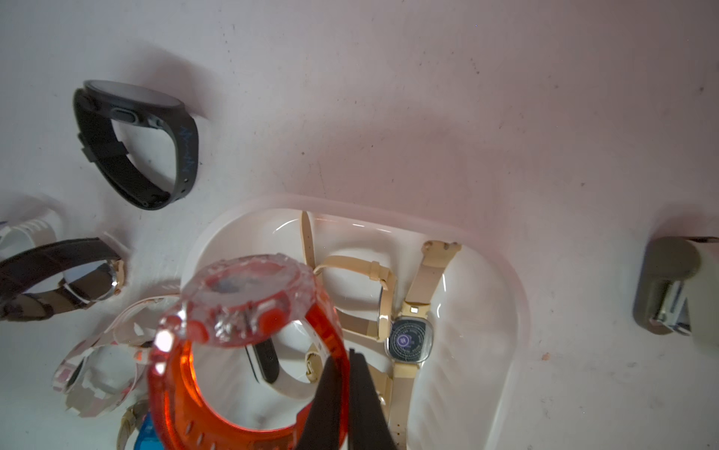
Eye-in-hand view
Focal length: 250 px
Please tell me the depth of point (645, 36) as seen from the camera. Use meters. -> 0.151 m
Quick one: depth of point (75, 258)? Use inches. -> 6.2 in
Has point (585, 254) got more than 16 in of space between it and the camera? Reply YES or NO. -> NO
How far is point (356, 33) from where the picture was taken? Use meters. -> 0.155 m
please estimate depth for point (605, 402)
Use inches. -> 7.6 in
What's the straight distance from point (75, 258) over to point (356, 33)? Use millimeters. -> 220 mm
